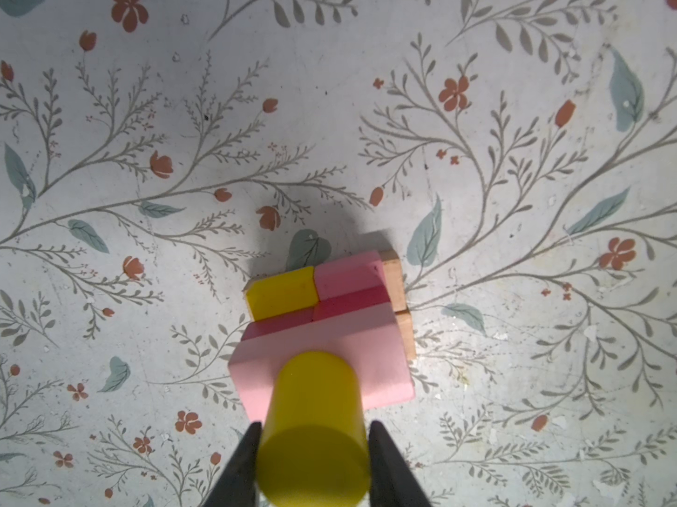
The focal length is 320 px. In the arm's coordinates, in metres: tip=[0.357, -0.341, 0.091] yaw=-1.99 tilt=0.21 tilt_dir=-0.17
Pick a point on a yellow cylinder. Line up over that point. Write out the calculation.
Yellow cylinder: at (314, 446)
Going straight down, the gripper lands at: (311, 443)
Gap right in the image ≈ 0.002 m
Gap up in the image ≈ 0.014 m
Image right, in the arm's axes = (cos(yaw), sin(yaw)) = (cos(-1.99), sin(-1.99)) = (-0.407, -0.913)
Image up, in the arm's axes = (-sin(yaw), cos(yaw)) = (0.913, -0.407)
Move = gap right × image right + gap up × image up = 0.002 × (-0.407, -0.913) + 0.014 × (0.913, -0.407) = (0.012, -0.008) m
Goal = tip + move = (0.357, -0.341) + (0.012, -0.008) = (0.369, -0.349) m
Distance to move = √(0.012² + (-0.008)²) = 0.014 m
Lined up already (within 0.02 m)? 0.014 < 0.02, so yes
